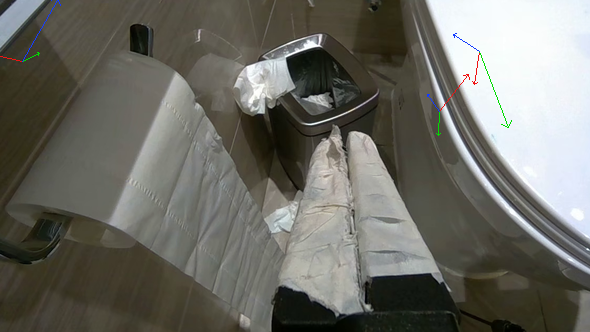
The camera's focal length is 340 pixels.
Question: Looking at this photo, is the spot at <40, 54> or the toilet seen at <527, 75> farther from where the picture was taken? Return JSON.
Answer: {"value": "toilet seen at <527, 75>"}

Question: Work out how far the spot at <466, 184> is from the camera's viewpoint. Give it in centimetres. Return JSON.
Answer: {"value_cm": 39.8}

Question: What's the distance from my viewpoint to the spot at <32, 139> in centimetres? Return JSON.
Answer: {"value_cm": 22.6}

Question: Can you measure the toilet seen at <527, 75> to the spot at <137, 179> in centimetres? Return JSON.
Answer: {"value_cm": 44.1}

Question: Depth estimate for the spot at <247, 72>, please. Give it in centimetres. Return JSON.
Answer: {"value_cm": 63.9}

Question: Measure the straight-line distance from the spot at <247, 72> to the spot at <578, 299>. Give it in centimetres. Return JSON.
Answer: {"value_cm": 81.4}

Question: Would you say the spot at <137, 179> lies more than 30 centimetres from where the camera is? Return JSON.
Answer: {"value": false}

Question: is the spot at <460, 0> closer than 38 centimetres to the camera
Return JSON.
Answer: {"value": false}

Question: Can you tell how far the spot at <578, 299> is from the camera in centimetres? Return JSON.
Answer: {"value_cm": 66.8}

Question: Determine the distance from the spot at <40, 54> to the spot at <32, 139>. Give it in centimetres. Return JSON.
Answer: {"value_cm": 5.6}

